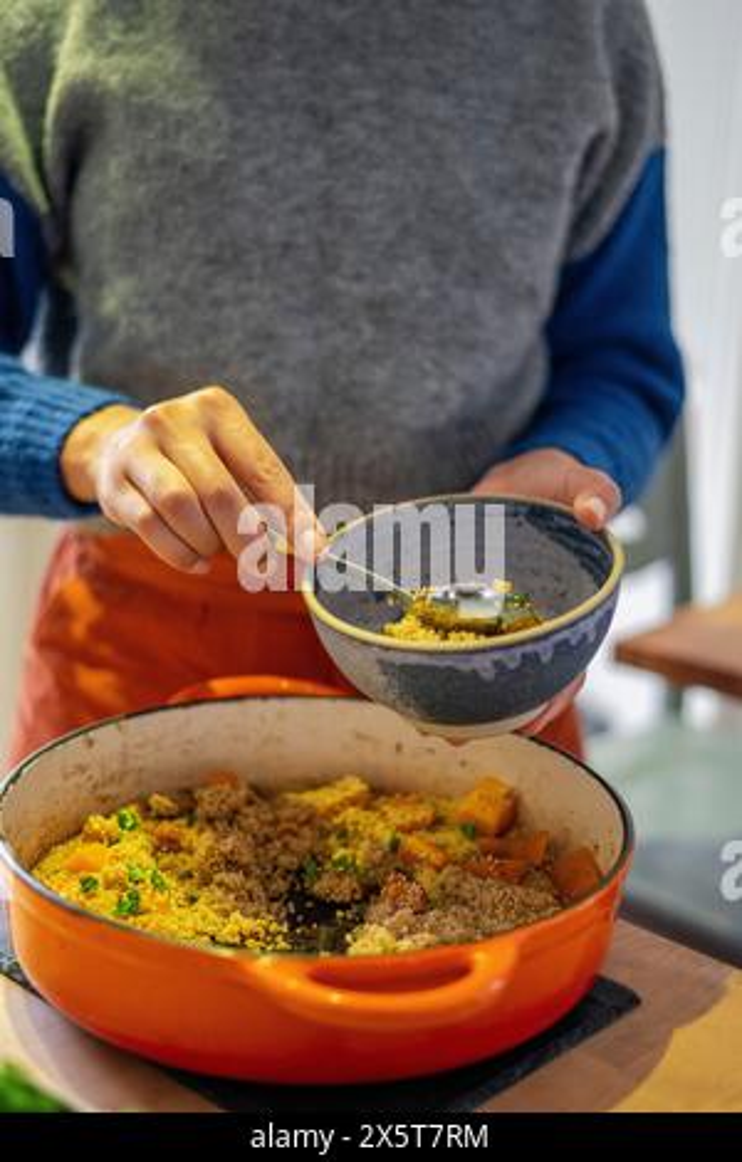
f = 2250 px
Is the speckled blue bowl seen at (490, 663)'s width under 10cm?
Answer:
Nope.
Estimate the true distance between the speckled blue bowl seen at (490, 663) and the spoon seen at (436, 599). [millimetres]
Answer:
109
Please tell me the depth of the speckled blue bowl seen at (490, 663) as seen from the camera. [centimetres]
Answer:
105.5
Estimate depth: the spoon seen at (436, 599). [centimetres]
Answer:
115.7
